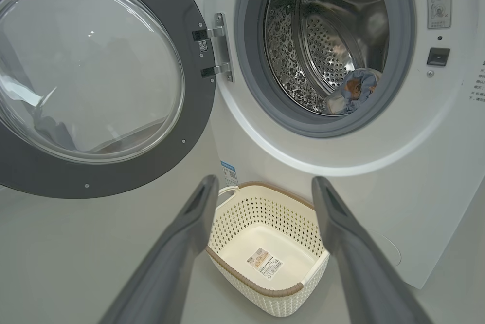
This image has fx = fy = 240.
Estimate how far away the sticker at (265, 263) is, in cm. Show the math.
True size ~ 7.2 cm
Endpoints: (253, 254), (276, 272)
Size in the image = sqrt((276 - 253)**2 + (272 - 254)**2) = 29 px
Distance from the camera = focal length * true size / size in the image = 240 * 7.2 / 29 = 59.6 cm
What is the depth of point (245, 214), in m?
0.652
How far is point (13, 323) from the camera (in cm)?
50.8
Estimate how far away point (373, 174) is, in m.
0.420
